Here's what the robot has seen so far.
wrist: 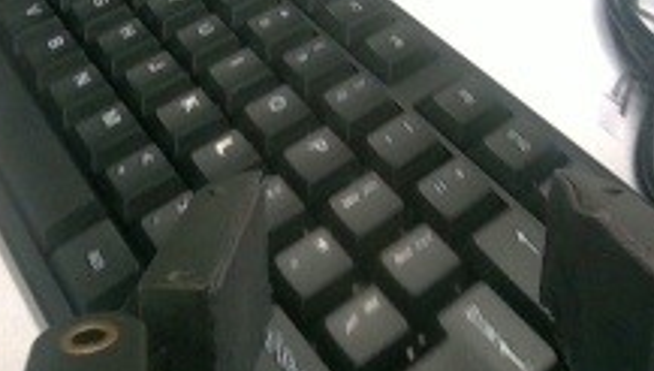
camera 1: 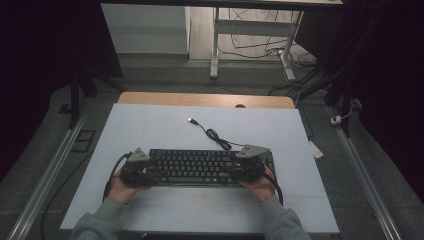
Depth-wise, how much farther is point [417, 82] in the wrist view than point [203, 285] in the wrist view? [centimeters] 10.7 centimetres
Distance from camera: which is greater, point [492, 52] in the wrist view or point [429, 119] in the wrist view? Point [492, 52] in the wrist view
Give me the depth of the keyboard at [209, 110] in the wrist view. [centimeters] 17.4 centimetres
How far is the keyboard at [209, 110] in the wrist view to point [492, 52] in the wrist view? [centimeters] 9.8 centimetres
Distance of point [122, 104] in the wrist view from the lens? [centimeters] 17.8 centimetres
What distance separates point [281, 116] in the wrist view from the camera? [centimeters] 17.1 centimetres
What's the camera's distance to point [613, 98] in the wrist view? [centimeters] 20.1 centimetres
